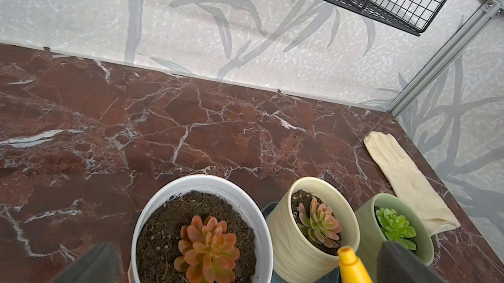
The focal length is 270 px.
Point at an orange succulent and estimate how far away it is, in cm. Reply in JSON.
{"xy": [206, 246], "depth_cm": 25.1}
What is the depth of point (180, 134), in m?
0.476
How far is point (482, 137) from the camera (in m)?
0.692
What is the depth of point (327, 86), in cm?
77.1
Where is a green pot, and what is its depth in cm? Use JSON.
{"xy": [371, 242], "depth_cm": 38.1}
